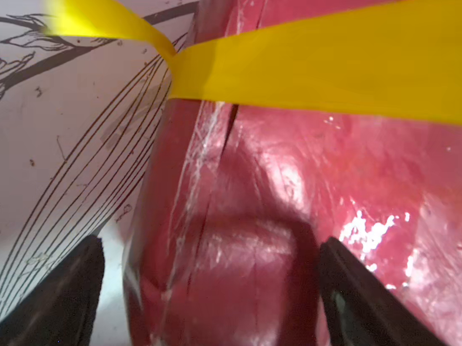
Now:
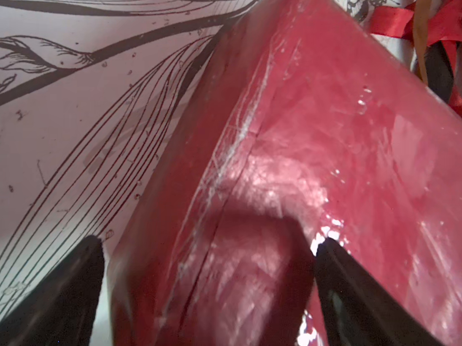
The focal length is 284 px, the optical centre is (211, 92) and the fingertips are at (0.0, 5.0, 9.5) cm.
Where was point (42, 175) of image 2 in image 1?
[61, 151]
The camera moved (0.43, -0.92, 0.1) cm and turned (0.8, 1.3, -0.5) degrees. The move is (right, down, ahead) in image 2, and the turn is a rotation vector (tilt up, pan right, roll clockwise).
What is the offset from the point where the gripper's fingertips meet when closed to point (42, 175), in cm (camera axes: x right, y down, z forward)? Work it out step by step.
Match in image 1: (61, 151)
Lens distortion: small
Corrected for the turn = (61, 151) rotated by (-0.8, -1.3, 0.5) degrees = (52, 155)
Disparity in y = 155 - 175 = -20 px
Pixels from centre = 155 - 92 = 63 px
Depth = (focal length · move down - pixels from centre · move ahead) / disparity = (284 · (-0.92) - 63 · 0.1) / (-20) = (-261.28 - 6.3) / (-20) = -267.58 / (-20) = 13.4 cm
Right of the camera ≈ -8.0 cm
Down from the camera ≈ 3.7 cm
From the fingertips = (right, down, depth) - fingertips = (-8.0, 3.7, 13.4) - (0.0, 5.0, 9.5) = (-8.0, -1.3, 3.9) cm
Between the fingers? no
